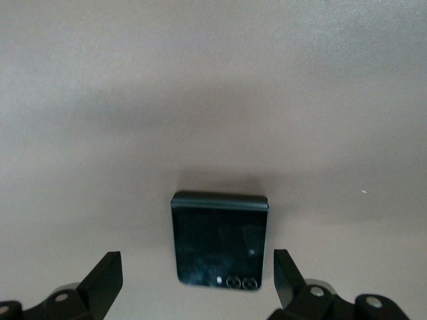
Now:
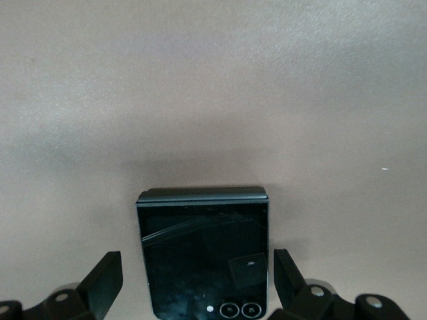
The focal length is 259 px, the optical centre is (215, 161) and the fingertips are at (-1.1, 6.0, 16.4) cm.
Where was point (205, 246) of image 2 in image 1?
[219, 236]
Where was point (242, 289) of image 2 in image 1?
[244, 268]
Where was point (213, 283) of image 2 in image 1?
[222, 262]
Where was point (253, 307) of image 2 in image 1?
[251, 282]
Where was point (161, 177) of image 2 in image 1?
[190, 181]
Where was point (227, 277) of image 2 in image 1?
[234, 259]
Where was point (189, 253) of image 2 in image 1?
[207, 240]
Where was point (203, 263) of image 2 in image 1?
[216, 247]
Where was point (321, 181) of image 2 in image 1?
[312, 196]
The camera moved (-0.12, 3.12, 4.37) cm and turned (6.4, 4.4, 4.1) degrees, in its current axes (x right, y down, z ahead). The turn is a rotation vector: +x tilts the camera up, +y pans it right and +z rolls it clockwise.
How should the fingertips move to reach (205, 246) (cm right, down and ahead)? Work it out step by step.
Match in image 1: (219, 236)
Lens distortion: small
Corrected for the turn = (219, 236) rotated by (-6.4, -4.4, -4.1) degrees = (205, 269)
Shift in y = 269 - 246 = 23 px
Pixels from centre = 269 - 161 = 108 px
Depth = (focal length * move down - pixels from centre * move ahead) / shift = (259 * 3.12 - 108 * 4.37) / 23 = (808.08 - 471.96) / 23 = 336.12 / 23 = 14.6 cm
Right of the camera = (x - centre x) * depth / focal length = (205 - 215) * 14.6 / 259 = -0.6 cm
Down from the camera = (y - centre y) * depth / focal length = (246 - 161) * 14.6 / 259 = 4.8 cm
Offset = (right, down, depth) - fingertips = (-0.6, 4.8, 14.6) - (-1.1, 6.0, 16.4) = (0.5, -1.2, -1.8) cm
Would the fingertips close on that exact spot? maybe
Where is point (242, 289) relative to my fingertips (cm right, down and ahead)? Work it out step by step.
Match in image 1: (244, 268)
Lens distortion: small, but the parallax is too slight for a reliable depth
Depth by eye: about 15.0 cm
Right of the camera = (x - centre x) * depth / focal length = (242 - 215) * 15.0 / 259 = 1.6 cm
Down from the camera = (y - centre y) * depth / focal length = (289 - 161) * 15.0 / 259 = 7.4 cm
Offset = (right, down, depth) - fingertips = (1.6, 7.4, 15.0) - (-1.1, 6.0, 16.4) = (2.7, 1.4, -1.4) cm
Would the fingertips close on that exact spot? maybe
